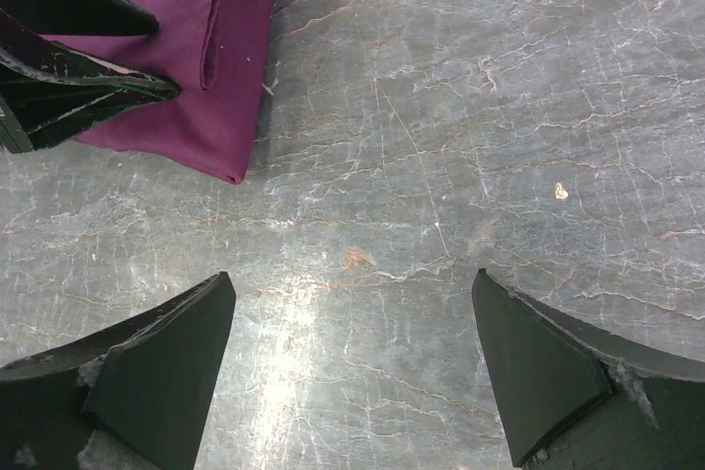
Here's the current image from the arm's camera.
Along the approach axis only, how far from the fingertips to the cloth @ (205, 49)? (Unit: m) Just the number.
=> 0.142
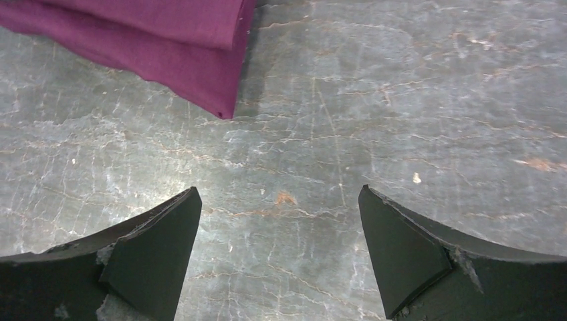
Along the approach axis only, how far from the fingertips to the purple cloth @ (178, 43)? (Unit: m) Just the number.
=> 0.128
